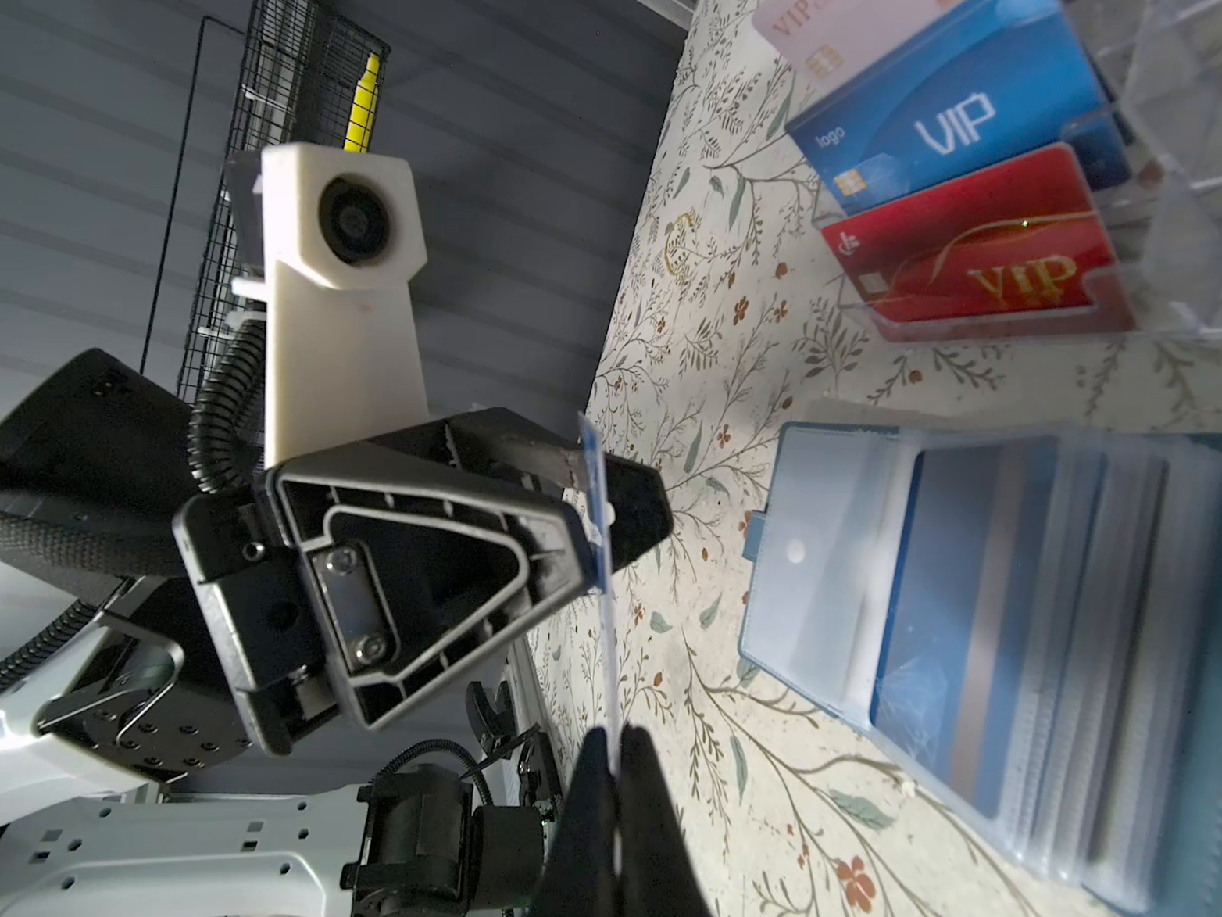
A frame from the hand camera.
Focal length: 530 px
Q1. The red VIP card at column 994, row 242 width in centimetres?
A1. Roughly 4.5 centimetres

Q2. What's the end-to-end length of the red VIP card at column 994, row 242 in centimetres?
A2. Roughly 8.0 centimetres

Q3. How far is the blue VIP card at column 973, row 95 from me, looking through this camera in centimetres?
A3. Roughly 13.8 centimetres

